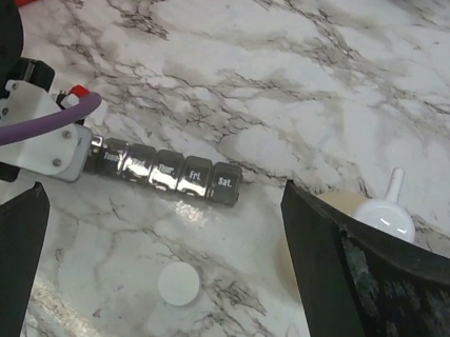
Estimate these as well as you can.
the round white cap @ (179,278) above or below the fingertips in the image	below
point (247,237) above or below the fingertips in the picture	below
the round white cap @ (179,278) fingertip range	25 cm
